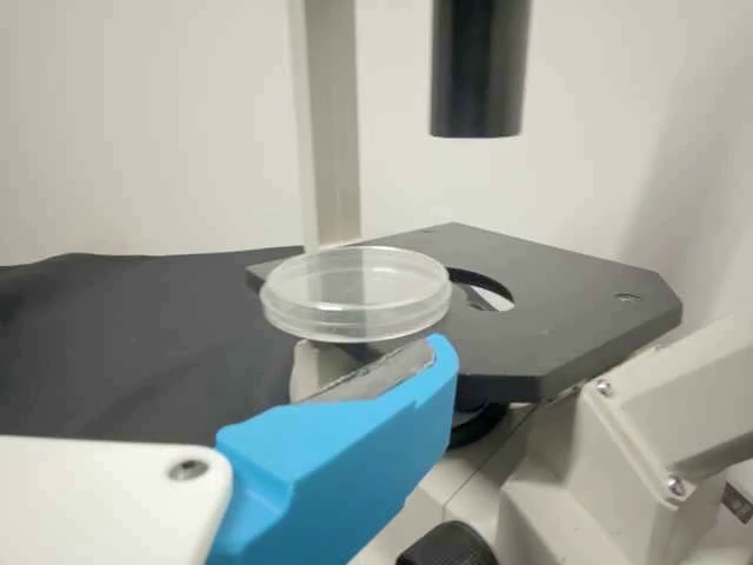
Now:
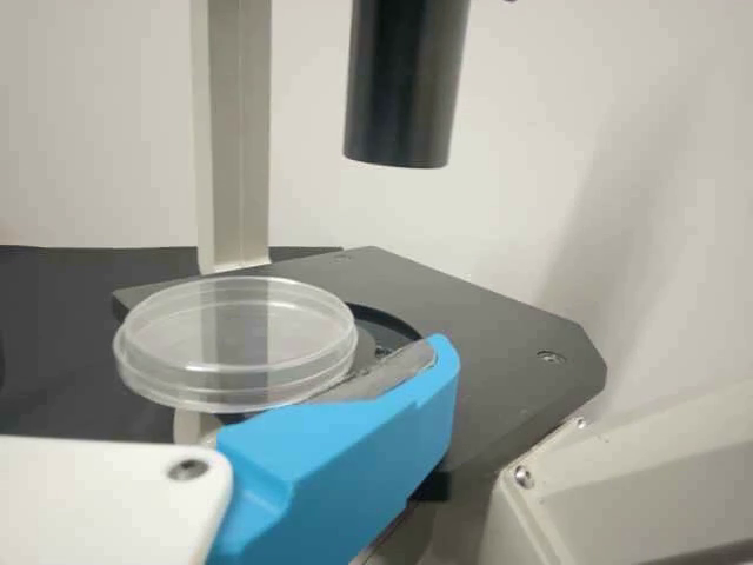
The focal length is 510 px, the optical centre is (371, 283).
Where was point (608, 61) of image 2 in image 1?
[675, 26]
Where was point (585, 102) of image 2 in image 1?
[654, 68]
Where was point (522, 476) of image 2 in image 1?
[604, 387]
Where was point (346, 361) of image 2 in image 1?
[441, 308]
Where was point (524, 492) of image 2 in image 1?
[606, 400]
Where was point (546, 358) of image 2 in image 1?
[623, 299]
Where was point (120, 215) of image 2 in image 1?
[215, 224]
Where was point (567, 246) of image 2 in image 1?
[645, 210]
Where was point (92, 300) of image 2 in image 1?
[199, 299]
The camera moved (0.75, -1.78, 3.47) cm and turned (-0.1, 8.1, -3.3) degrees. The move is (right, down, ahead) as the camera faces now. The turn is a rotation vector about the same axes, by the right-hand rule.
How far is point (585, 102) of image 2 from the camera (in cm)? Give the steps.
Match in image 1: (654, 68)
Lens distortion: small
Without the rotation = (654, 68) rotated by (0.1, -8.1, 3.3) degrees = (577, 95)
Shift in x = 577 - 585 = -8 px, too small to triangulate
Estimated depth ≈ 34.6 cm
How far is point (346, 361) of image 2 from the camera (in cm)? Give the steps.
Match in image 1: (441, 308)
Lens distortion: small
Without the rotation = (441, 308) rotated by (0.1, -8.1, 3.3) degrees = (367, 309)
Shift in y = 309 - 361 = -52 px
Pixels from centre = 309 - 283 = 26 px
Depth = (focal length * move down - pixels from centre * move ahead) / shift = (510 * (-1.78) - 26 * 3.47) / (-52) = (-907.8 - 90.22) / (-52) = -998.02 / (-52) = 19.2 cm
